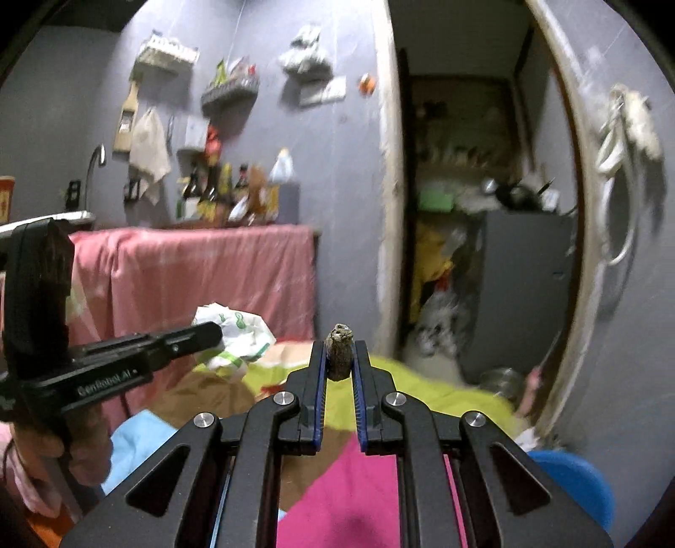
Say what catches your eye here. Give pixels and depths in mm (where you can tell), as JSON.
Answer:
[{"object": "patchwork cloth", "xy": [363, 485], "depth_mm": 202}, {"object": "dark cabinet", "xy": [523, 287], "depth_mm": 912}, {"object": "pink cloth", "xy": [203, 270], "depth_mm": 420}, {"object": "open doorway", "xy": [477, 211]}]

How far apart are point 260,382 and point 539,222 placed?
1175 mm

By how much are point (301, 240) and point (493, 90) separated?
6.916 feet

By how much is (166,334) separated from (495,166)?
2146 mm

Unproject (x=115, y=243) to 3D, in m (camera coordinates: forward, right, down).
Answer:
(0.260, -0.302, -0.051)

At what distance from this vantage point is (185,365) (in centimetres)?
41.4

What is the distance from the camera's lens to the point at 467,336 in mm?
1172

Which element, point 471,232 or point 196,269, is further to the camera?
point 471,232

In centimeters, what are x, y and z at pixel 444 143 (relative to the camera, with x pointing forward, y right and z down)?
(168.3, 85.9, -106.9)

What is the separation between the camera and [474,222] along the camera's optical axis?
1.18m

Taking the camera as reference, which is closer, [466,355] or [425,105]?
[466,355]

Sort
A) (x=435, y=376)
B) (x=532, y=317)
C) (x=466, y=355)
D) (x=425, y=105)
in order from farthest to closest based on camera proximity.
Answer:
1. (x=425, y=105)
2. (x=435, y=376)
3. (x=466, y=355)
4. (x=532, y=317)

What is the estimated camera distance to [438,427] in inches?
2.55

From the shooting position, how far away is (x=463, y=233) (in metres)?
1.66

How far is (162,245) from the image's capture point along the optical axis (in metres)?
0.34

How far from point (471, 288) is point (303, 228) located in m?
0.94

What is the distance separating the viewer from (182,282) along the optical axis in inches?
15.02

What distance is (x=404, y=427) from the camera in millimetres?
63
